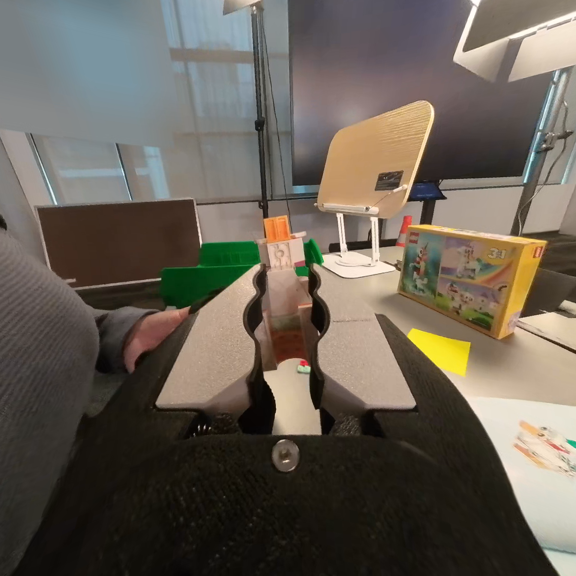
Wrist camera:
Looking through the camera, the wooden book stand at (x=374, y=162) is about 590 mm away.
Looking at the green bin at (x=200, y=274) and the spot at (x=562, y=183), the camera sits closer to the green bin at (x=200, y=274).
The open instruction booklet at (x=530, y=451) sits 202 mm from the camera.
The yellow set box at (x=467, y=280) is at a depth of 379 mm.
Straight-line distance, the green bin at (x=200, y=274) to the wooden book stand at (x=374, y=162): 491 mm.
